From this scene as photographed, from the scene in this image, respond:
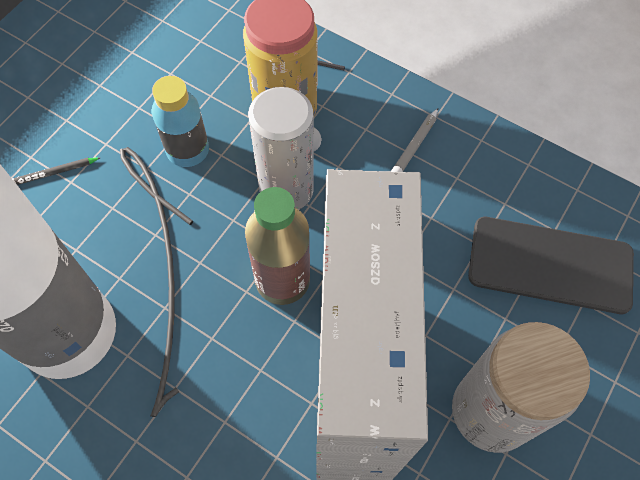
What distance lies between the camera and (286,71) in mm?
623

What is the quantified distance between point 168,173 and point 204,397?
229 millimetres

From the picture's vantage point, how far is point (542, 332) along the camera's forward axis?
0.475m

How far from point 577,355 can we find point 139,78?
1.717 feet

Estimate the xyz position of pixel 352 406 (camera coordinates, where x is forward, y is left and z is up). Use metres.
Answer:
(0.383, -0.018, -0.092)

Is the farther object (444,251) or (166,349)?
(444,251)

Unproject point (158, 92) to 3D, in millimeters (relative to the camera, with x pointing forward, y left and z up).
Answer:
(617, 144, 131)

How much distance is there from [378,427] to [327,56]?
0.486 metres

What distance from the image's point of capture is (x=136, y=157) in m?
0.696

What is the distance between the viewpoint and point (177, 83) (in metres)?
0.622

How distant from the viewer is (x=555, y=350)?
469mm

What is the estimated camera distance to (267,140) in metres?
0.561

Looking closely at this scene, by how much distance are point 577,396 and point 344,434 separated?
17.5 centimetres

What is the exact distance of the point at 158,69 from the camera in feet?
2.458

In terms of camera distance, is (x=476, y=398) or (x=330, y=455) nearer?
(x=330, y=455)

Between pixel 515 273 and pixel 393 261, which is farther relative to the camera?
pixel 515 273

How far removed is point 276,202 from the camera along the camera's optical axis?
514 millimetres

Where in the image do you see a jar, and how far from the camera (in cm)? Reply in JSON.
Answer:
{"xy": [281, 47], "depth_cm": 59.8}
